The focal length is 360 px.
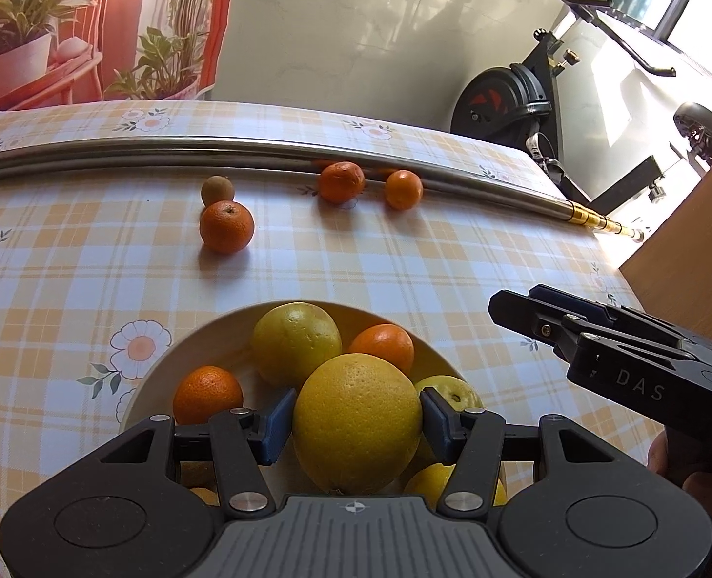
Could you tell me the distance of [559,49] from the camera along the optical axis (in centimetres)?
87.7

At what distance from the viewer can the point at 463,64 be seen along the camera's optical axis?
50.54 inches

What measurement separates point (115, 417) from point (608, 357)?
0.233 meters

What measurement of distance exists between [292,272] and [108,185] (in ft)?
0.607

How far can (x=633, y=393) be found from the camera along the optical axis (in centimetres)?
10.7

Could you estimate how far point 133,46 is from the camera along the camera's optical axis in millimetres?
598

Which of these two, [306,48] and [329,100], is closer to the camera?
[306,48]

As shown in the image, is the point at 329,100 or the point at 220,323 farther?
the point at 329,100

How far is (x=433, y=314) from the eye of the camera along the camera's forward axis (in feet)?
0.873

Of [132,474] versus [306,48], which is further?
[306,48]

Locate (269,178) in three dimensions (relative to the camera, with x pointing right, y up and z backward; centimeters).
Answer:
(-7.7, 9.9, -31.0)

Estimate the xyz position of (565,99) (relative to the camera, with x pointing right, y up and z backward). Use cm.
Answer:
(77.4, 71.4, -105.9)

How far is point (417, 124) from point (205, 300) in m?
1.528

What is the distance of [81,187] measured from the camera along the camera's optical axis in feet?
0.786

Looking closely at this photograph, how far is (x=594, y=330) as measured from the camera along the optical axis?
0.455 ft

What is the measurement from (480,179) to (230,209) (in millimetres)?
272

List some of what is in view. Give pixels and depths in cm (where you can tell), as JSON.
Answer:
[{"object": "cream bowl", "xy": [216, 342], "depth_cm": 18.0}, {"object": "tangerine", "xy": [226, 226], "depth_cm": 22.6}, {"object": "kiwi", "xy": [217, 189], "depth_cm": 25.1}, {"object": "wooden panel", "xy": [704, 242]}, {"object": "large yellow grapefruit", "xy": [357, 422], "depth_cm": 11.0}, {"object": "exercise bike", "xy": [533, 105], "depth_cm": 94.5}]

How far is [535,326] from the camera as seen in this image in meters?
0.166
